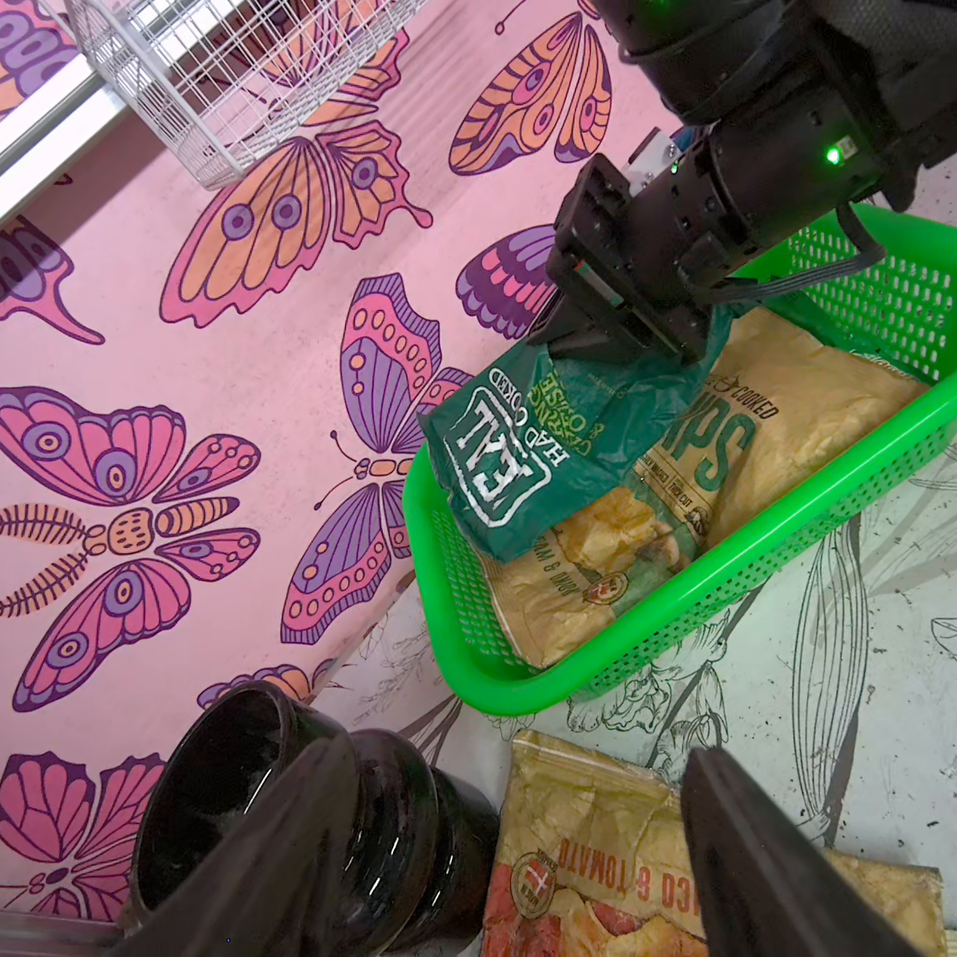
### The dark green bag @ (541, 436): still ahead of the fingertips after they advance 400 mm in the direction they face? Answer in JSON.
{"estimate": false}

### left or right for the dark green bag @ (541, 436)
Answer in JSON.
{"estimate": "right"}

